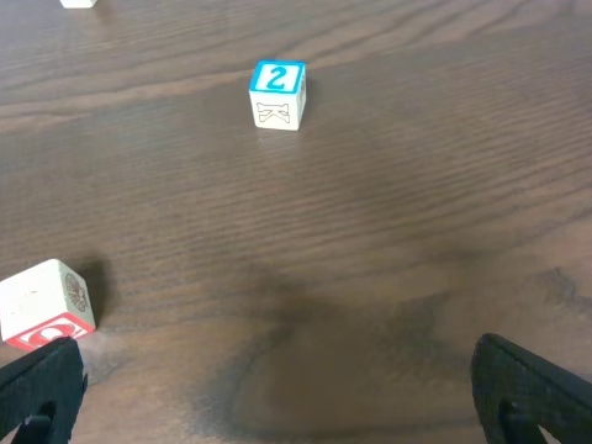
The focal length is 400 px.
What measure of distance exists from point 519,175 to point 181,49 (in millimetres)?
254

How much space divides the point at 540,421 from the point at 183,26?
0.349 meters

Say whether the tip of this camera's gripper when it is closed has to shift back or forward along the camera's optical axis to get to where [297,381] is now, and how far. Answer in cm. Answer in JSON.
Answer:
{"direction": "forward", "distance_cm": 8.5}

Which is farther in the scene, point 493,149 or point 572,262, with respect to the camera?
point 493,149

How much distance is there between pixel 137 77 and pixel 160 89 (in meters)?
0.027

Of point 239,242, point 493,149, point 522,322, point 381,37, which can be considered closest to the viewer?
point 522,322

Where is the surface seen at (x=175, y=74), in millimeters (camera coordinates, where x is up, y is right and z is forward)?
(111, -90, 294)

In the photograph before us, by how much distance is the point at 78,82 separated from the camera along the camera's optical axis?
297 millimetres

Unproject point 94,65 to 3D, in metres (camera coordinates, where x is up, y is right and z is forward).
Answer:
(0.124, -0.160, 0.306)

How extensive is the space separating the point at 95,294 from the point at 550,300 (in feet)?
0.741

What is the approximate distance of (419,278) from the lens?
7.95 inches

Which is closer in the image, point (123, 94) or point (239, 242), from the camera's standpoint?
point (239, 242)

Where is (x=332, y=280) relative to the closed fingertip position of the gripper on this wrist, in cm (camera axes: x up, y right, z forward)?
(0.5, 2.4, 10.9)

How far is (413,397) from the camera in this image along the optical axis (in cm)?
17.4

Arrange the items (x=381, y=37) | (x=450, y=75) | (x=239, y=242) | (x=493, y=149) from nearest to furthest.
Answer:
1. (x=239, y=242)
2. (x=493, y=149)
3. (x=450, y=75)
4. (x=381, y=37)

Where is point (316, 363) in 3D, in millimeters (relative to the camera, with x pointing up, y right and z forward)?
(-64, 9, 184)

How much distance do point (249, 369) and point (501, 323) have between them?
11.7cm

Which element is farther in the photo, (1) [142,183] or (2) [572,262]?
(1) [142,183]

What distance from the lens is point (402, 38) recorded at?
0.298 meters

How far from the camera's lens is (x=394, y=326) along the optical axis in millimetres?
190

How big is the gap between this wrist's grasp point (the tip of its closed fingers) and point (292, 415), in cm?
9.2

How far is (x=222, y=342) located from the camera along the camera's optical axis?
7.48 inches

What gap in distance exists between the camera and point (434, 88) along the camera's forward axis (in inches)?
10.60

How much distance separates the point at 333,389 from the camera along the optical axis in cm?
17.7

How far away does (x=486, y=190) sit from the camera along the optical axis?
0.741 ft

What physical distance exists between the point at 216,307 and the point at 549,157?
0.204 metres

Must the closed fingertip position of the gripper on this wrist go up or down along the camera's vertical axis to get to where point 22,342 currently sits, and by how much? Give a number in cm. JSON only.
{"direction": "down", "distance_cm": 2.0}
